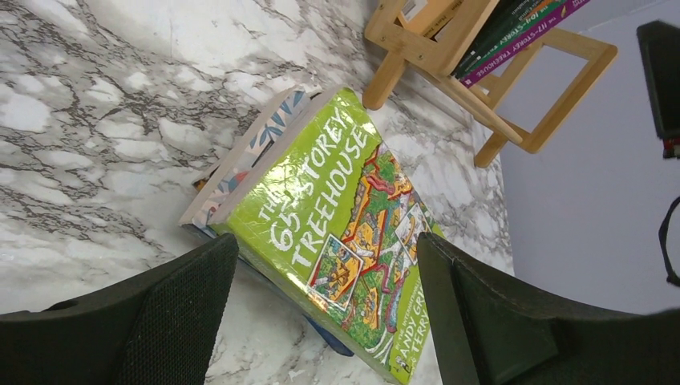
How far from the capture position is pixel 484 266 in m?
0.104

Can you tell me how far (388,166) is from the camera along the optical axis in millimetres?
274

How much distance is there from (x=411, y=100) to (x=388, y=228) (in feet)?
1.046

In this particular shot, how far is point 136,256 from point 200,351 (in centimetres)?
14.4

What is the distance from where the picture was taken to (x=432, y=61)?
370 mm

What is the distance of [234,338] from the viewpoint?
10.39 inches

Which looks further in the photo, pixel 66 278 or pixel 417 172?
pixel 417 172

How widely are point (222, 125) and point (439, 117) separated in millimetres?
414

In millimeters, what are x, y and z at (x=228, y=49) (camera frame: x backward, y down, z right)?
(-300, -128, -100)

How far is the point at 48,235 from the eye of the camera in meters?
0.193

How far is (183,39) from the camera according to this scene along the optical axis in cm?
27.0

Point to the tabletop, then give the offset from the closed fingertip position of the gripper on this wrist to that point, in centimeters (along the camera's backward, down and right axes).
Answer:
[96,120], offset (-6.9, -6.7, -14.9)

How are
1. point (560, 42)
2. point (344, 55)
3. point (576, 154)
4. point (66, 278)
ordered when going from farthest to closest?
point (576, 154), point (560, 42), point (344, 55), point (66, 278)

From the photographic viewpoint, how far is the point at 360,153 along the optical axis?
255mm

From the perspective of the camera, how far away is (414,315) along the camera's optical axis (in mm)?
284

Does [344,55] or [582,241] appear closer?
[344,55]

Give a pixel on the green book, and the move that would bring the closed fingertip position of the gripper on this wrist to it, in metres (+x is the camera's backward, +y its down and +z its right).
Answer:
(353, 184), offset (-0.099, -0.027, 0.014)

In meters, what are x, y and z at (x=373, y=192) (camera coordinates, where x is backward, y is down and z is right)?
(-0.262, -0.003, 0.022)

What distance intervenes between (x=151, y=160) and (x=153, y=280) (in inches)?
6.97
